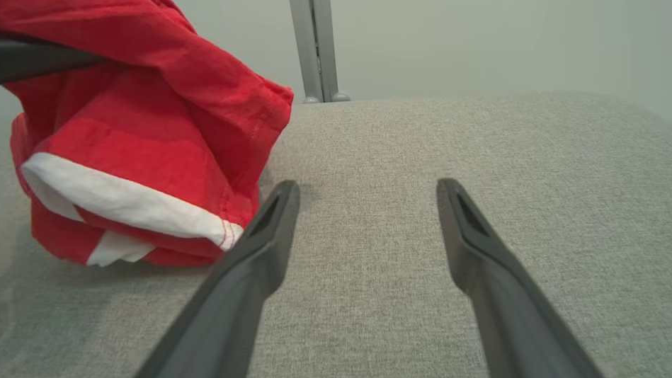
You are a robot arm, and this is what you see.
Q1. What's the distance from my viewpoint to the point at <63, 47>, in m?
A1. 0.145 metres

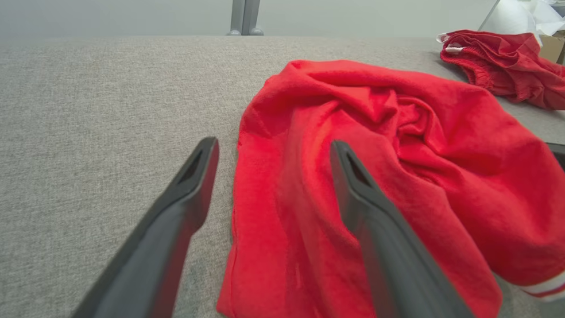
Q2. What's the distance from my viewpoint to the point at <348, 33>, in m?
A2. 0.760 metres

